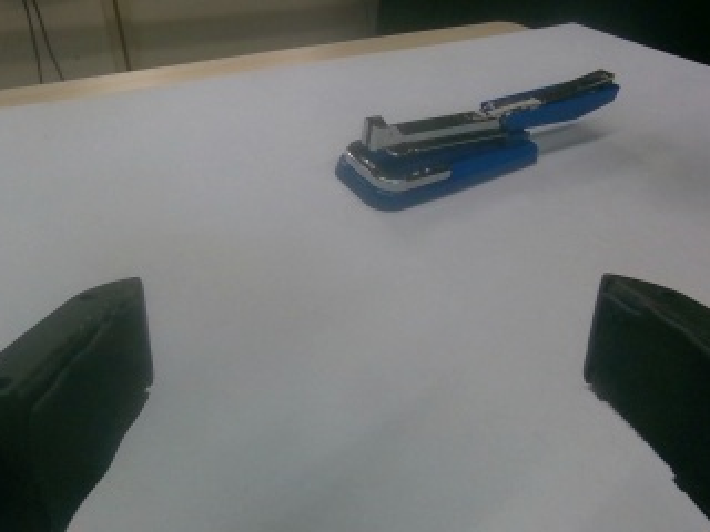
Depth-wise, how much farther is pixel [373, 87] than pixel [458, 224]? Tell me briefly. Answer: Taking pixel [458, 224] as the reference, pixel [373, 87] is farther away by 137 millimeters.
80 millimeters — is pixel [442, 477] closer than that to the camera? Write 1 for yes and 0 for no. Answer: 0
So is pixel [695, 484] further from the camera than 200 millimeters, would you say? Write 1 for yes and 0 for no. Answer: 0
Pixel [114, 389] — depth? Tell me briefly. Answer: From the viewpoint of this photo, pixel [114, 389] is 75 millimeters away.
Estimate the camera's range to pixel [564, 136]. Tell me briefly. Answer: Measured from the camera, pixel [564, 136] is 365 millimeters away.
